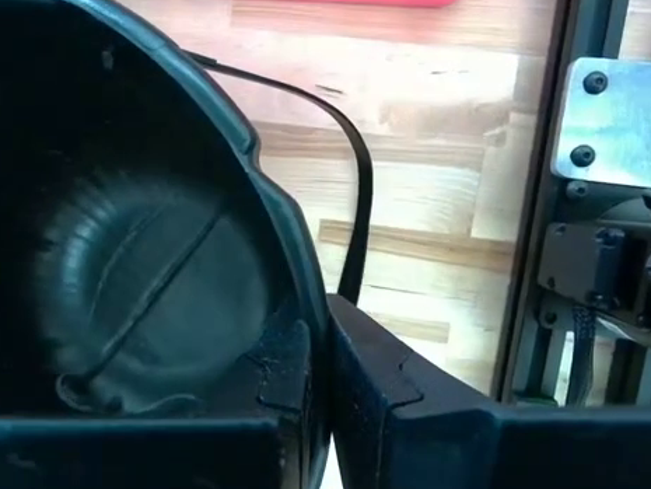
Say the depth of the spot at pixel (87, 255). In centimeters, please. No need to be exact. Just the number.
15
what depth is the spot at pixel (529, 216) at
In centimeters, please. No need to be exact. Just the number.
22
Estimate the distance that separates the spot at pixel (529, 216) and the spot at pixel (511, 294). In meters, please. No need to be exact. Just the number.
0.04
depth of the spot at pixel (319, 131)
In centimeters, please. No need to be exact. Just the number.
22
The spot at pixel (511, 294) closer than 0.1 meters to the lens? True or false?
false
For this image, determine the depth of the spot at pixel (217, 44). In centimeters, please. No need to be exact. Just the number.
22
